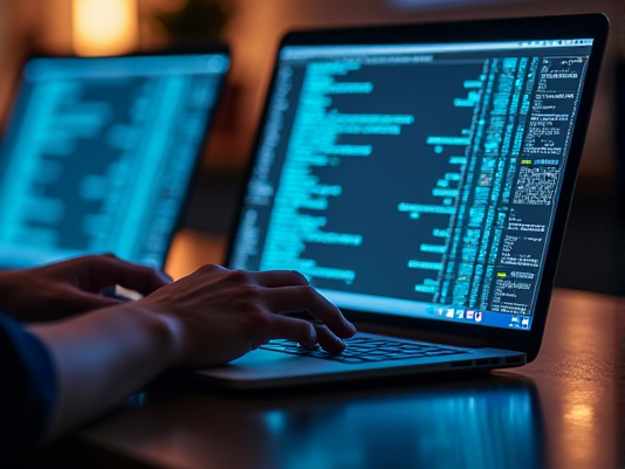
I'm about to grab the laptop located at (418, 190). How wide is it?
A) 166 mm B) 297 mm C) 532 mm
B
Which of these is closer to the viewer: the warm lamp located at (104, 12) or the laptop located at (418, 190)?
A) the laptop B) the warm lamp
A
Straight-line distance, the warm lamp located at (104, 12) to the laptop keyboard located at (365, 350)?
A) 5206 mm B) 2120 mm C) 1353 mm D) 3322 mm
D
